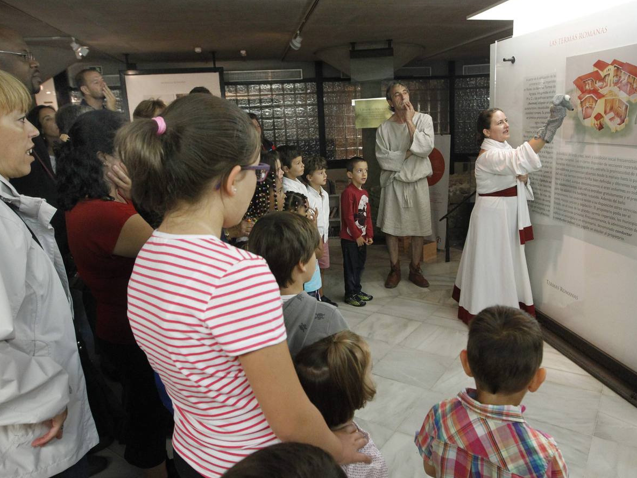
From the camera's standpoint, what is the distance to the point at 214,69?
5.53 metres

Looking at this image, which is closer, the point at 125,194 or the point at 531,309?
the point at 125,194

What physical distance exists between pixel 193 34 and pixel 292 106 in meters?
3.36

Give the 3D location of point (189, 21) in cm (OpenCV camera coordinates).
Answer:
(-114, -192, 411)

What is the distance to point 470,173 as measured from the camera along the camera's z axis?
6.92 m

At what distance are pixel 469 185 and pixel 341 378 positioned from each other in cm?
607

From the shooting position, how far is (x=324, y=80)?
7.99 m

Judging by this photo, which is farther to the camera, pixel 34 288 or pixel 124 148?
pixel 34 288

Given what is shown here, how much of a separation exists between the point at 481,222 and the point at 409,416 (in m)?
1.63

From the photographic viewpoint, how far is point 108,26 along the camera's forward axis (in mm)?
4081

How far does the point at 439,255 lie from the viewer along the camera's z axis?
18.7 ft

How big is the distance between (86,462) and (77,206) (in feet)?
2.68

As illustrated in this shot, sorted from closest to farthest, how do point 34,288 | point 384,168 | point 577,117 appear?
point 34,288 → point 577,117 → point 384,168

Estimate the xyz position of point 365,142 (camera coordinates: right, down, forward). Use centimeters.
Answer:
(62, -126, 608)

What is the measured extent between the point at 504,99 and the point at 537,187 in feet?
2.59

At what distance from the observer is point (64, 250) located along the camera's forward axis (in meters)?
2.40

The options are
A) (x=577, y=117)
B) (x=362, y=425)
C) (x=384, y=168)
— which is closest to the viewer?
(x=362, y=425)

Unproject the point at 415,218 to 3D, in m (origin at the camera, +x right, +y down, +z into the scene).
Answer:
(0.97, -0.21, 4.67)

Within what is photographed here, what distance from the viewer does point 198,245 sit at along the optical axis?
0.85 m

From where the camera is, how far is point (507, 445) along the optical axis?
1.19 metres

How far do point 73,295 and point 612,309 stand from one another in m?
3.06

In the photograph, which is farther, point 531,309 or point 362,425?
point 531,309

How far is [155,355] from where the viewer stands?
0.93m
